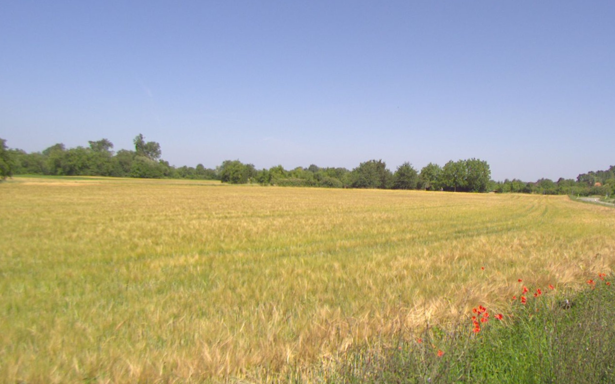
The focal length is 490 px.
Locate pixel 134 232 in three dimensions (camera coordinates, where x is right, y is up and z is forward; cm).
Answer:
(-512, -117, 1505)

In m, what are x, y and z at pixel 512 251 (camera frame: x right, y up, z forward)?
(5.53, -1.53, 12.58)

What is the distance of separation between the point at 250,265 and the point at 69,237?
6.39 metres

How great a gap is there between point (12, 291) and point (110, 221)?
11.4 m

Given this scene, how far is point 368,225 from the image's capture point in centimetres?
1910

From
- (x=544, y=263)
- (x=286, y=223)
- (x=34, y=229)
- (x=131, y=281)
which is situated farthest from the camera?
(x=286, y=223)

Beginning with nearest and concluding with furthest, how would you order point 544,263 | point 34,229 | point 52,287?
1. point 52,287
2. point 544,263
3. point 34,229

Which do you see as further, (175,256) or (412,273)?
(175,256)

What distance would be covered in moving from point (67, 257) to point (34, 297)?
13.0 ft

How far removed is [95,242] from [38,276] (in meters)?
3.89

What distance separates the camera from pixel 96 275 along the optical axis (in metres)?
9.49

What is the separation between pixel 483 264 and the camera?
10353 mm

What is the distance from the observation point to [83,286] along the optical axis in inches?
327

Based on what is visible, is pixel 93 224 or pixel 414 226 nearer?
pixel 93 224

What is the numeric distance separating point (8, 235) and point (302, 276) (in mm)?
10593

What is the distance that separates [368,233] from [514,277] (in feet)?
30.3

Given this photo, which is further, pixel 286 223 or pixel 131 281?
pixel 286 223

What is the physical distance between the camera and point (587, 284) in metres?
7.78

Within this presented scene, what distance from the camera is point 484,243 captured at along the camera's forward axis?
1360cm

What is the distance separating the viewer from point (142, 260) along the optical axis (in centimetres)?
1123

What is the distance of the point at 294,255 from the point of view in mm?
12624

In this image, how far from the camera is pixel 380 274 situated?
9.36 metres

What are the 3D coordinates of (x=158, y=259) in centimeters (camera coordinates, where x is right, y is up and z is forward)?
(-321, -142, 1088)
